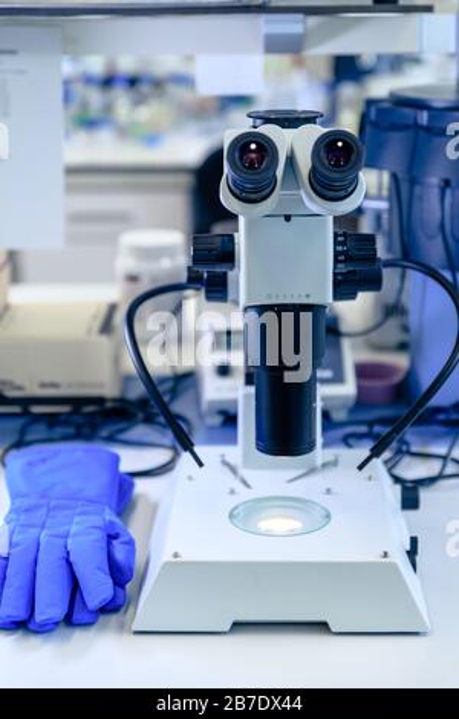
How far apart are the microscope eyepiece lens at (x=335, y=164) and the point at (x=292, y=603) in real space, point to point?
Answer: Around 0.39 metres
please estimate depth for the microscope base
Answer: Around 1.49 metres
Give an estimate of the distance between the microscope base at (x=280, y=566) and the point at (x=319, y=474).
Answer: Around 0.20 metres
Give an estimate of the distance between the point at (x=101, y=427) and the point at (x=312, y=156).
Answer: Around 0.67 metres
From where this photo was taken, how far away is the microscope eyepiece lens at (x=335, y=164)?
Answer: Around 1.44 metres
